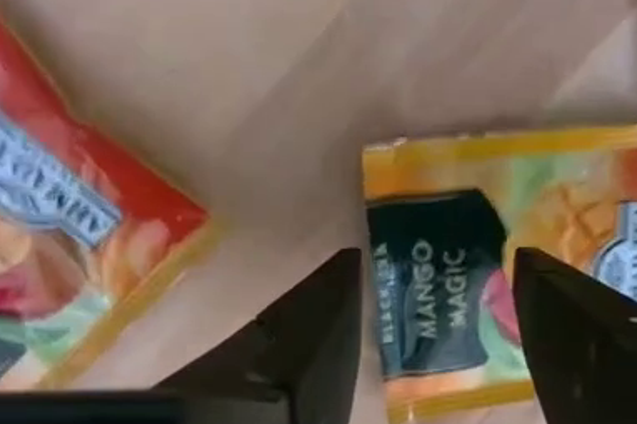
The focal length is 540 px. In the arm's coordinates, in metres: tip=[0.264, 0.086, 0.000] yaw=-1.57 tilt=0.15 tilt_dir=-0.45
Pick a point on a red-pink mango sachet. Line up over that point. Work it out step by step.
Red-pink mango sachet: at (494, 231)
Spot straight below the gripper: (446, 268)
Offset right in the image ≈ 0.010 m
Offset up in the image ≈ 0.008 m
Image right, in the arm's axes = (cos(yaw), sin(yaw)) = (cos(-1.57), sin(-1.57)) = (0.001, -1.000)
Image up, in the arm's axes = (-sin(yaw), cos(yaw)) = (1.000, 0.001)
Move = offset right × image right + offset up × image up = 0.010 × (0.001, -1.000) + 0.008 × (1.000, 0.001) = (0.008, -0.010) m
Target = tip + move = (0.264, 0.086) + (0.008, -0.010) = (0.272, 0.076) m
Distance to move = √(0.008² + (-0.010)²) = 0.013 m
Lined up already (within 0.02 m)? 0.013 < 0.02, so yes
